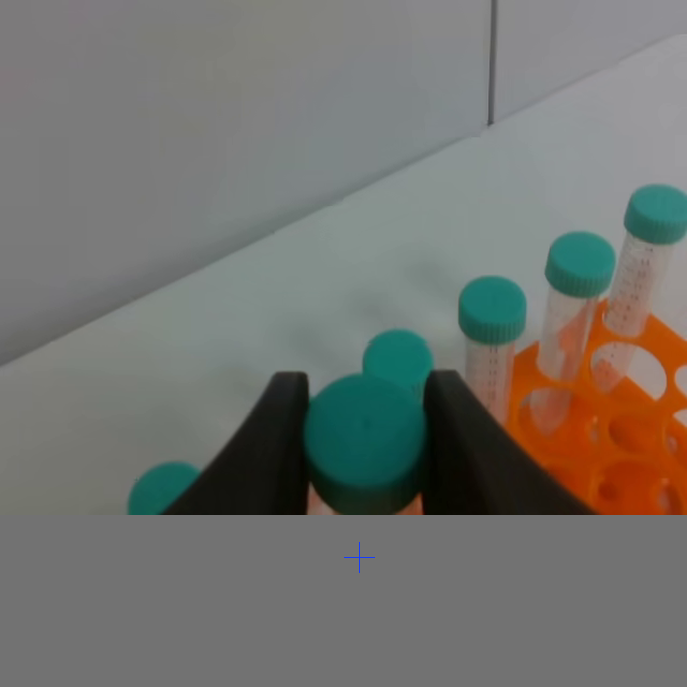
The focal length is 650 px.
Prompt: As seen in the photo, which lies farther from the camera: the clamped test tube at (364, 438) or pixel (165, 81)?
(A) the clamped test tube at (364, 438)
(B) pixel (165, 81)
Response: B

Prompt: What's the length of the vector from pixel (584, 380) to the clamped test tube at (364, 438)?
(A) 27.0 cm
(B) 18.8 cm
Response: B

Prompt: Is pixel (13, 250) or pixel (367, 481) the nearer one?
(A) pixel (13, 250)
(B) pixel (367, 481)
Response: B

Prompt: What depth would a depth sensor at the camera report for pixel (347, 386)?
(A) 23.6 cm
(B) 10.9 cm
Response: B

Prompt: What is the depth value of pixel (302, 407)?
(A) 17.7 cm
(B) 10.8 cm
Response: B

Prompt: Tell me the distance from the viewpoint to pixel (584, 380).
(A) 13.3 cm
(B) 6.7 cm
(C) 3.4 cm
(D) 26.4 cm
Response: D

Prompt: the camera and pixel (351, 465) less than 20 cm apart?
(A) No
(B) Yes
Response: B

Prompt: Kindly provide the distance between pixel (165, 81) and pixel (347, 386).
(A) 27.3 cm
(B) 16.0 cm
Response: A

